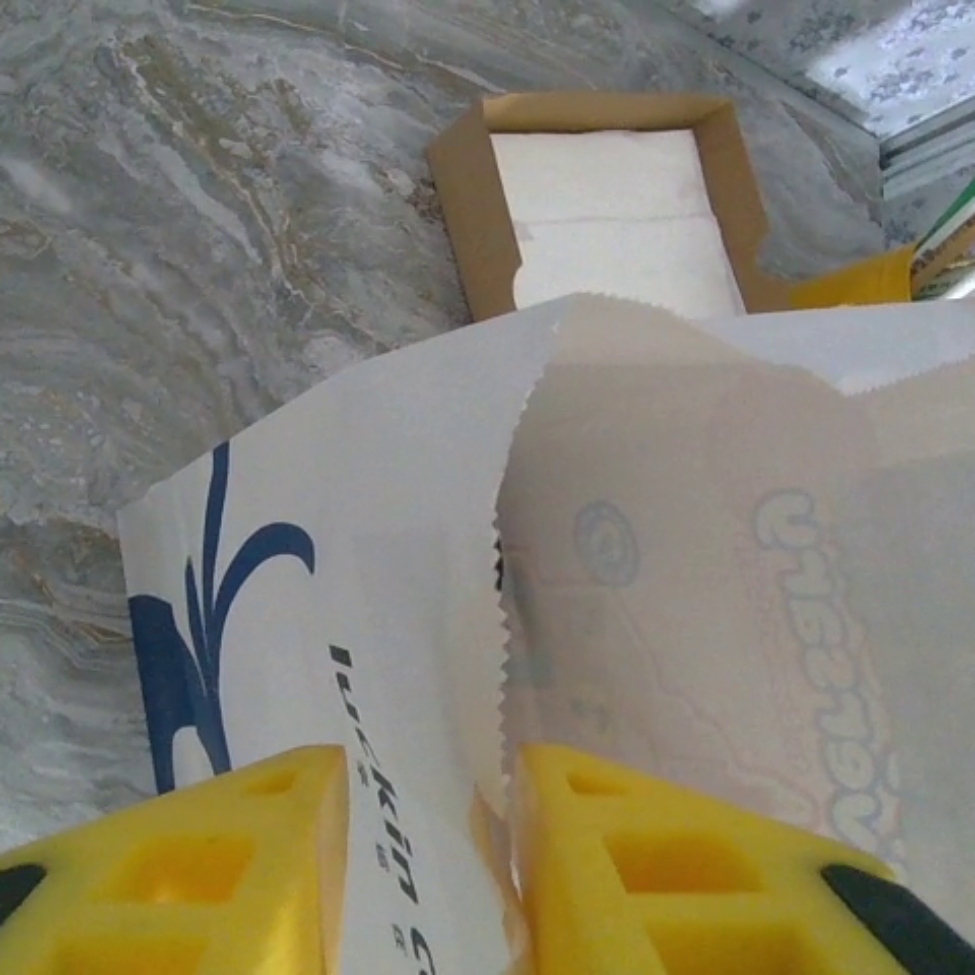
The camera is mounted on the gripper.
1. How far left/right must the TCP travel to sit in line with the brown box at pixel [464, 167]? I need it in inches.
To line the gripper up with the brown box at pixel [464, 167], it needs to move 0.7 inches to the right.
2. find the forward offset of the brown box at pixel [464, 167] from the fingertips along the gripper's pointing direction
I need it in inches.
Along where the gripper points, the separation between its tips and the brown box at pixel [464, 167] is 15.2 inches.
3. How big a vertical shift, in the gripper's own frame, aims the gripper at the brown box at pixel [464, 167]? I need it in inches.
In the gripper's frame, the brown box at pixel [464, 167] sits relative to its pointing line, up or down, at 1.7 inches up.
